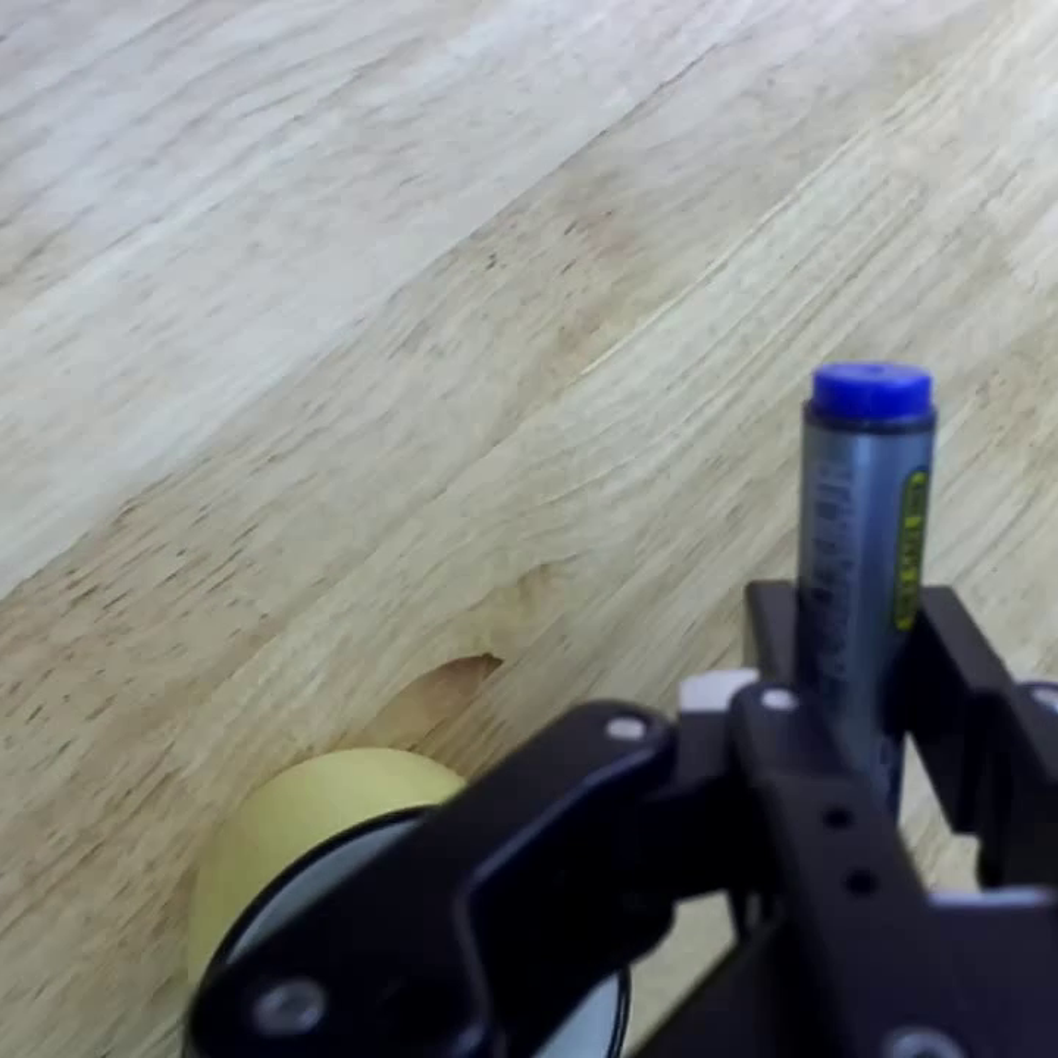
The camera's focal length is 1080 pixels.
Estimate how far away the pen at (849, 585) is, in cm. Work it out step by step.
Physical size ≈ 1.8 cm
Edges: (796, 581), (919, 592)
Apparent size = √((919 − 796)² + (592 − 581)²) = 123 px
Distance = focal length × physical size ÷ apparent size = 1080 × 1.8 ÷ 123 = 15.8 cm
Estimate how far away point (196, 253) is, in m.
0.282
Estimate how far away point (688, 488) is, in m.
0.349
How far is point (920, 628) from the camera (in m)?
0.159
